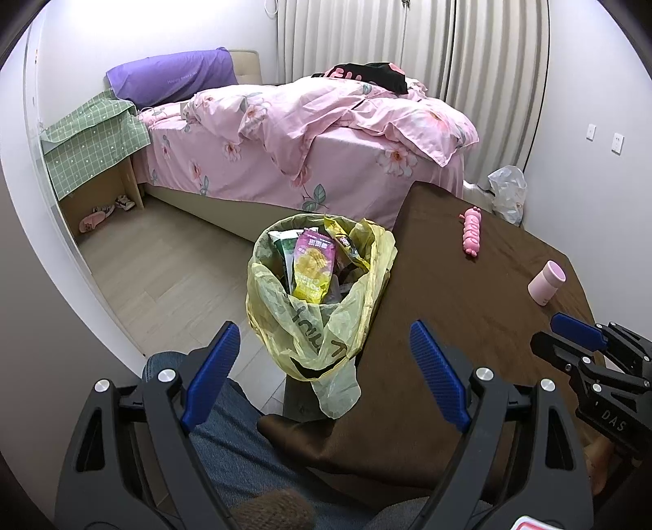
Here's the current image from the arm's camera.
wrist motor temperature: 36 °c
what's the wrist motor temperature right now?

the wrist motor is at 36 °c.

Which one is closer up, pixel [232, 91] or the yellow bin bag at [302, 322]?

The yellow bin bag at [302, 322].

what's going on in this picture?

two black grippers with blue pads are in a bedroom, in front of a lined bin of snack packets and a brown-covered table, with a pink floral bed behind.

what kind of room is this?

it's a bedroom.

